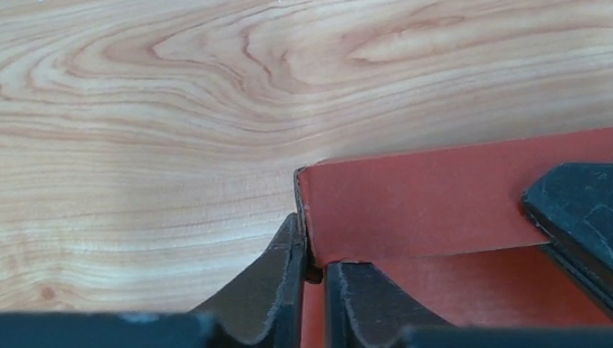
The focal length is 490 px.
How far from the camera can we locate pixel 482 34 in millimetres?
189

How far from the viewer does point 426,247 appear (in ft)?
0.338

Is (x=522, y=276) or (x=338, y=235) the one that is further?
(x=522, y=276)

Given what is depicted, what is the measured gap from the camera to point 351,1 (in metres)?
0.196

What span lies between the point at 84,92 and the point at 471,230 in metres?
0.172

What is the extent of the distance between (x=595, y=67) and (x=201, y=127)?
0.157 meters

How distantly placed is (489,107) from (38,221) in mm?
189

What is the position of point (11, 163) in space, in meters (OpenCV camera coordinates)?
(-0.125, -0.005, 0.207)

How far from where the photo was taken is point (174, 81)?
202mm

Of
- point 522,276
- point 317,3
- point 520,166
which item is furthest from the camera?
point 317,3

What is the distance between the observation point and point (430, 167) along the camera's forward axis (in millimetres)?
106

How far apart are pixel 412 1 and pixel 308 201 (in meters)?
0.121

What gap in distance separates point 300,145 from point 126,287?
9.1cm

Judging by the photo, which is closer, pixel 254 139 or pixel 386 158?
pixel 386 158

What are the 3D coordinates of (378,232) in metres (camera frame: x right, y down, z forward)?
(0.016, 0.013, 0.105)

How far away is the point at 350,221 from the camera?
10.6 centimetres

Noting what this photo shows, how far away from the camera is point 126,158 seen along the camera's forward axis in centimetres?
20.1

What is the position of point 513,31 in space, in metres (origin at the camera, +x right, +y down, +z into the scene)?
(0.082, -0.056, 0.187)

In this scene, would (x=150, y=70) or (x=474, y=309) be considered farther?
(x=150, y=70)

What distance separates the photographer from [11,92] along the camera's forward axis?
0.688ft

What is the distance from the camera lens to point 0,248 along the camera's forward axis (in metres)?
0.204

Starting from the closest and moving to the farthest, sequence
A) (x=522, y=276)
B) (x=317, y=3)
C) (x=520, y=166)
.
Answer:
(x=520, y=166) < (x=522, y=276) < (x=317, y=3)

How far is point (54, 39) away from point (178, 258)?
0.109 metres
